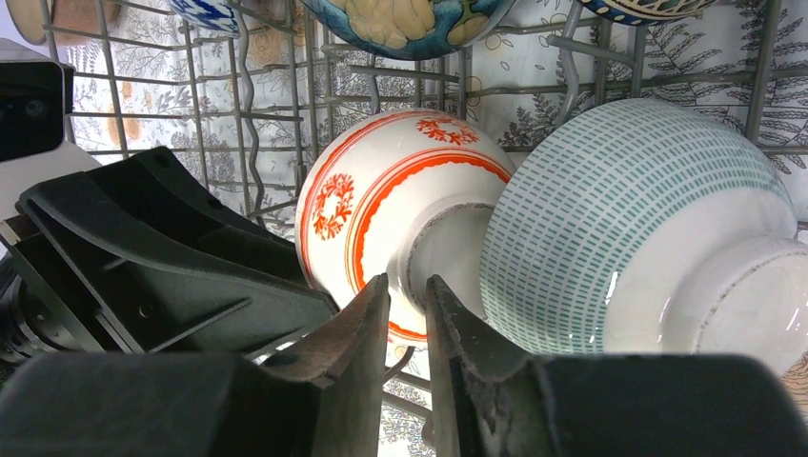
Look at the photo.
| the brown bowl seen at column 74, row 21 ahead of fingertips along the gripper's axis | 31.0 centimetres |
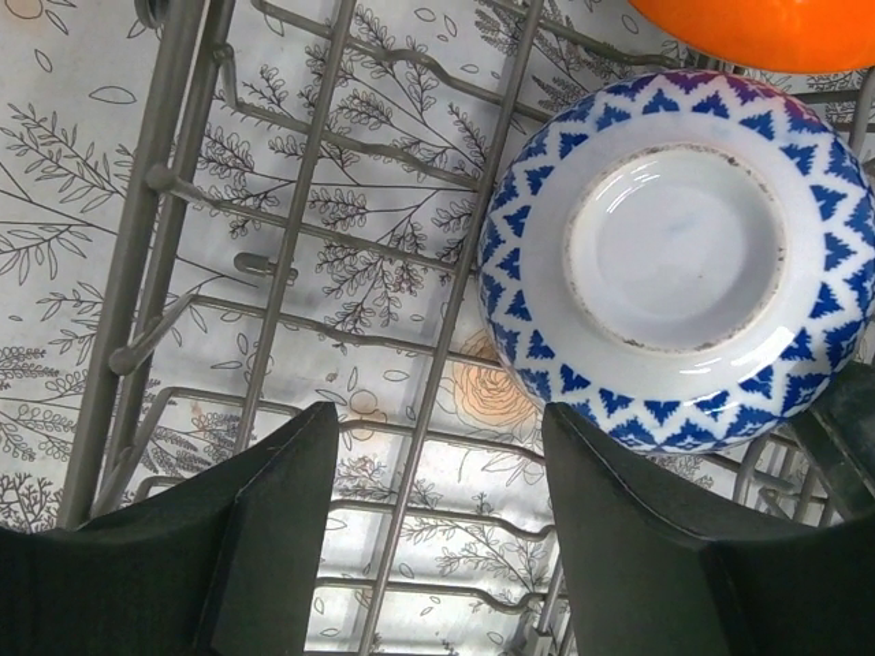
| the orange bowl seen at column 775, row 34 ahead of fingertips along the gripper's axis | 7.7 centimetres |
